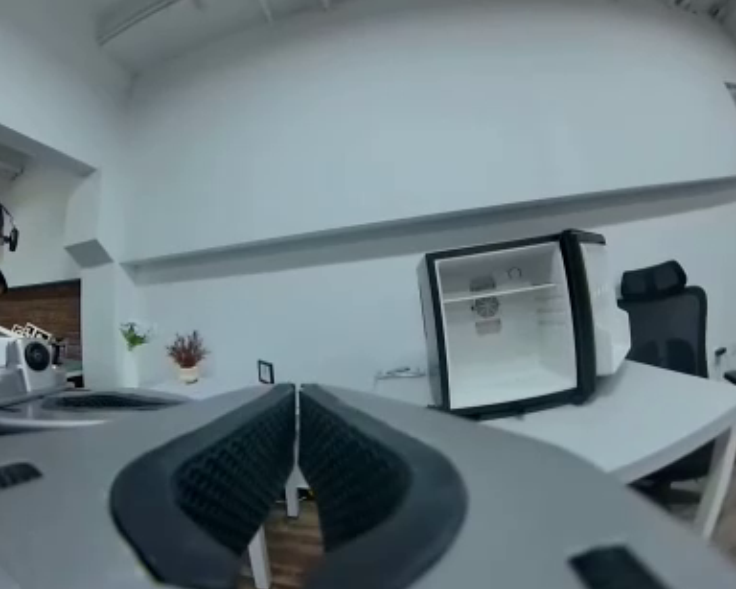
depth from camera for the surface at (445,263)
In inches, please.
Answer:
33.5 inches
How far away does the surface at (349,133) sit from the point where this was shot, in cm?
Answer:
140.3 centimeters
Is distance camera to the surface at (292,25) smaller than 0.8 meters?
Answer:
no
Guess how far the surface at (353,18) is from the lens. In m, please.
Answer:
1.398 meters
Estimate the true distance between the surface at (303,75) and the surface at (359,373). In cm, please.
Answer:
174.7 centimeters
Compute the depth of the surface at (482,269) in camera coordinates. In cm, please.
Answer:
102.4 centimeters
